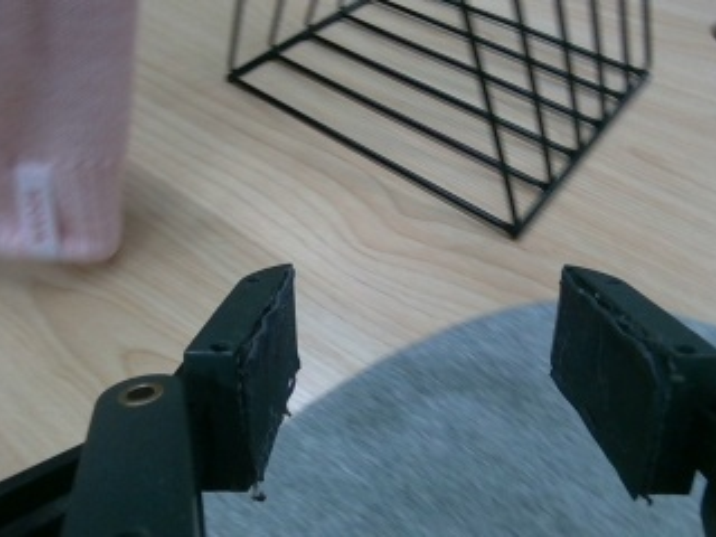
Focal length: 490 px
width across the small white label (millimeters) = 14
